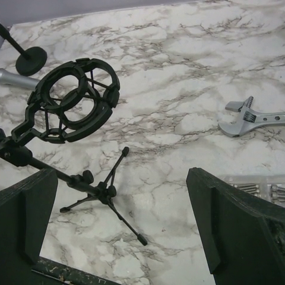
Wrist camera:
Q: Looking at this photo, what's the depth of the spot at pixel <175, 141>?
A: 49.5 cm
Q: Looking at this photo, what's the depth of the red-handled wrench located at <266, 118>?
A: 45.5 cm
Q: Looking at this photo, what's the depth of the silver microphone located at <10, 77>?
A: 67.3 cm
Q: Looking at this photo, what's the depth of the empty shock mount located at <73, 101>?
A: 20.4 cm
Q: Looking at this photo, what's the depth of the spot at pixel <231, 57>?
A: 54.2 cm
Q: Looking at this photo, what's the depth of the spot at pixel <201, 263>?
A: 39.6 cm
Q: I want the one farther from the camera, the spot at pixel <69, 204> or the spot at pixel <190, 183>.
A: the spot at pixel <69, 204>
